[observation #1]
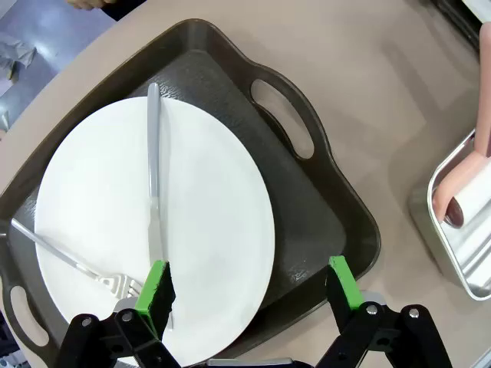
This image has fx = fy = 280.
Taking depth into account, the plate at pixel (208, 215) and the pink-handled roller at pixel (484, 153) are 9.4 in apart.
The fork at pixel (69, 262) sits 9.3 in from the camera.
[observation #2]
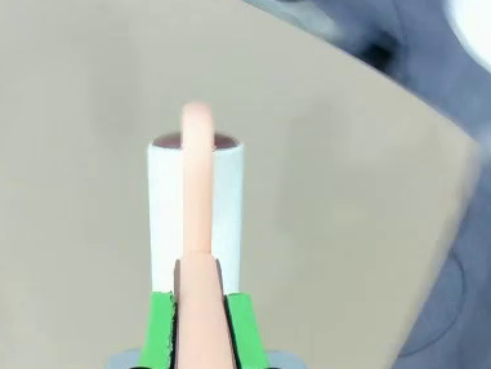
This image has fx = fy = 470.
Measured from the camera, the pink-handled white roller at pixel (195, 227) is 6.5 in away.
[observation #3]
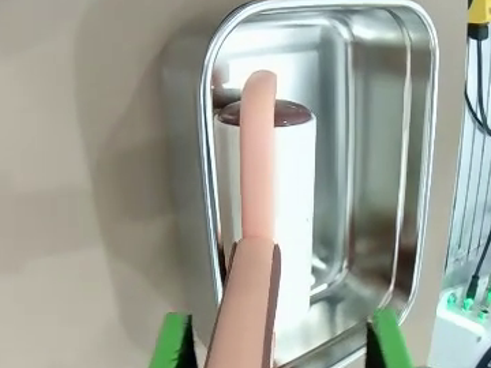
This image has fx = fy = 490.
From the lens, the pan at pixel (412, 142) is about 9.6 in away.
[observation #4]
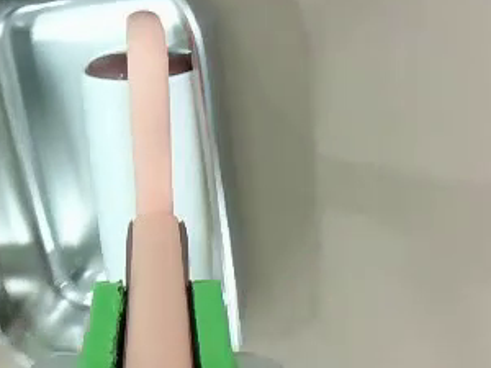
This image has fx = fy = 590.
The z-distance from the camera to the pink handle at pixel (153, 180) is 6.2 in.
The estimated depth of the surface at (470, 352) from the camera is 10.9 in.
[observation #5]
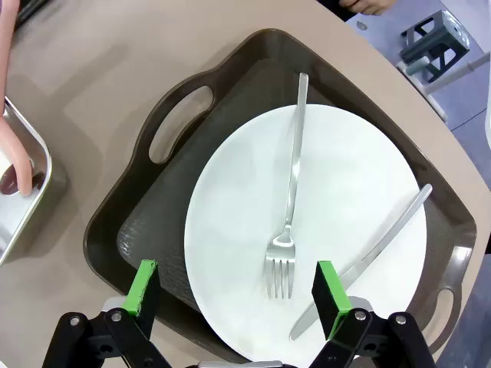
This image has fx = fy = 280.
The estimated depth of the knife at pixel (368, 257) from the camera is 9.7 in.
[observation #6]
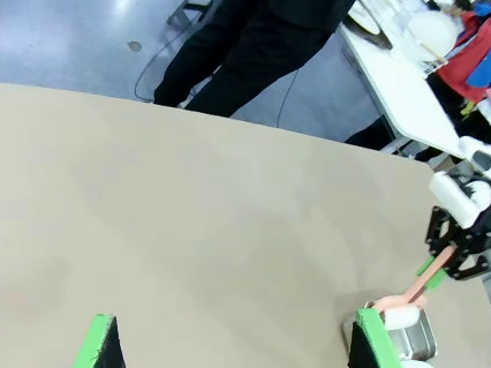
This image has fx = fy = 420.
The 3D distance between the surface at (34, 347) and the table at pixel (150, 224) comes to 8.1 in.
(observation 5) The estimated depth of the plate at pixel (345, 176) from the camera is 9.9 in.
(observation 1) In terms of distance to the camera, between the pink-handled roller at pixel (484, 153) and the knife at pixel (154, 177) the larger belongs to the knife.
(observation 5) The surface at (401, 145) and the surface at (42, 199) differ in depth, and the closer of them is the surface at (42, 199).
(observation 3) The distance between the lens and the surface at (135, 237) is 8.8 in.
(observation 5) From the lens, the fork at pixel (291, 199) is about 9.2 in away.
